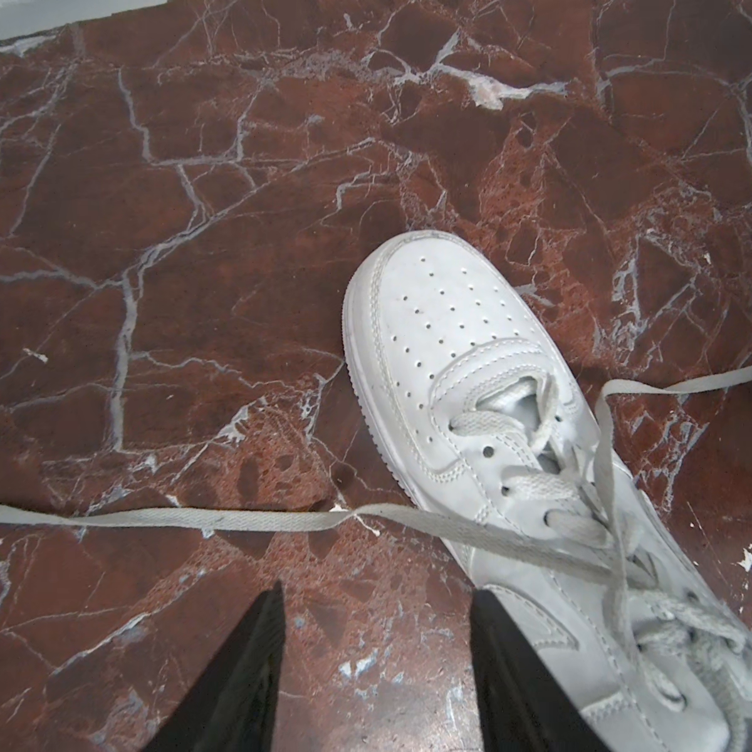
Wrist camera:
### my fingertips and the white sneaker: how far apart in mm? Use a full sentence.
Distance from the claw tips to the white sneaker is estimated at 74mm.

